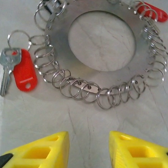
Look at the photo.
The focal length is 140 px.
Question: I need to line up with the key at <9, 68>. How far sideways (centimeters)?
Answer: left: 8.3

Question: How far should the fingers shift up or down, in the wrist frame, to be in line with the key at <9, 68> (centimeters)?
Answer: up: 2.2

